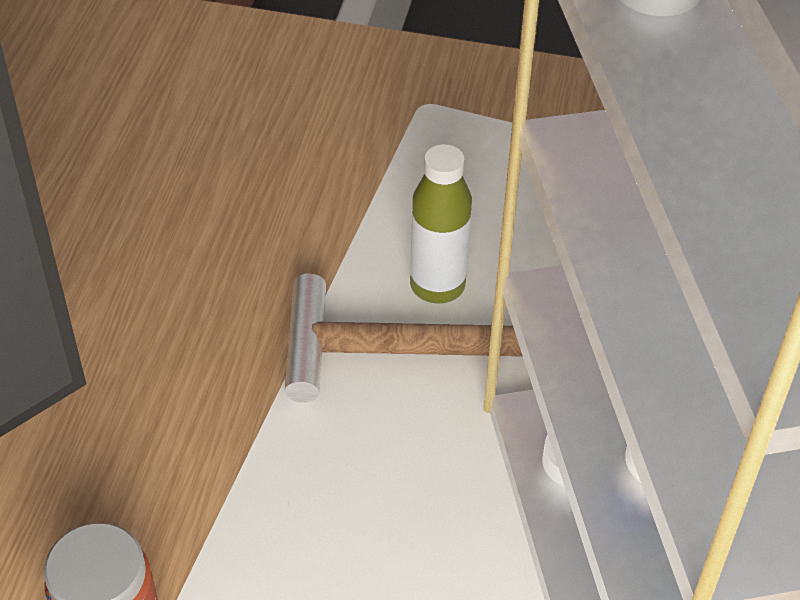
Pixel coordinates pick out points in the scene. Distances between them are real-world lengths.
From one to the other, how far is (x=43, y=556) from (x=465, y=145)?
53.0cm

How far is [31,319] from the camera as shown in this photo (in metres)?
0.869

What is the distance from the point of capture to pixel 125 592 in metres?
0.905

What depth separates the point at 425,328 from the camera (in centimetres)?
113.8

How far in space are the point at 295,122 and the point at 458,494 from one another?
0.425 metres

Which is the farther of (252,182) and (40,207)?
(252,182)

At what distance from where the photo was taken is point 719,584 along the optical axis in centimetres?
68.3

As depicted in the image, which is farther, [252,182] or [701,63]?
[252,182]

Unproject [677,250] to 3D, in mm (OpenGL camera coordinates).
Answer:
(122, 22, -633)

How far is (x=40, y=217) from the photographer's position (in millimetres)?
822

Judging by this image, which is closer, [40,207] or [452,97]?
[40,207]

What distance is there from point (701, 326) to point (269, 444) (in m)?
0.539

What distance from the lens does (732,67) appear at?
0.706 metres

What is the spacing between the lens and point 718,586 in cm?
68.2

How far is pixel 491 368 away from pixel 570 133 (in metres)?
0.248

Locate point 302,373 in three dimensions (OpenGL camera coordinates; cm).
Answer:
(-7.5, -5.6, -110.6)

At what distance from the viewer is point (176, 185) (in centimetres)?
127.3

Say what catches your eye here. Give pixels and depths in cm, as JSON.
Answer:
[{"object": "hammer", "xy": [368, 338], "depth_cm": 113.4}]
